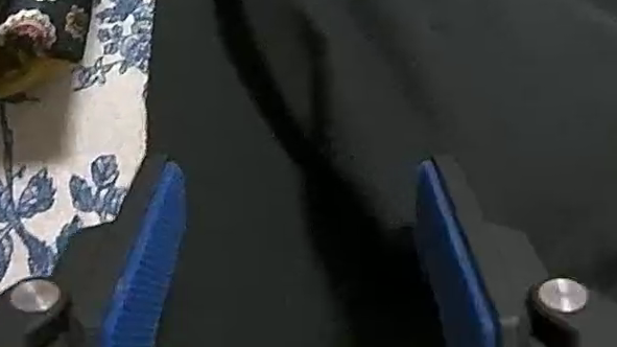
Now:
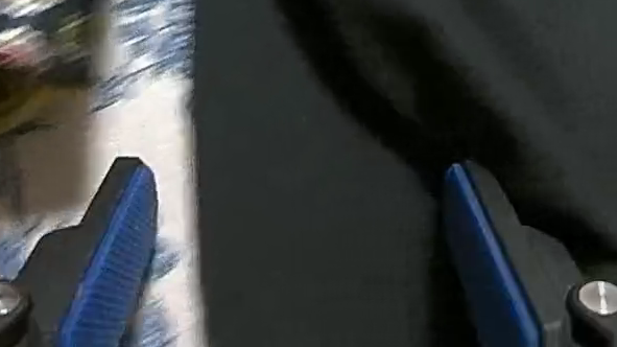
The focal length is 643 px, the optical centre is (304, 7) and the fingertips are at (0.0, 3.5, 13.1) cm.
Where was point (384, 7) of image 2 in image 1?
[295, 33]
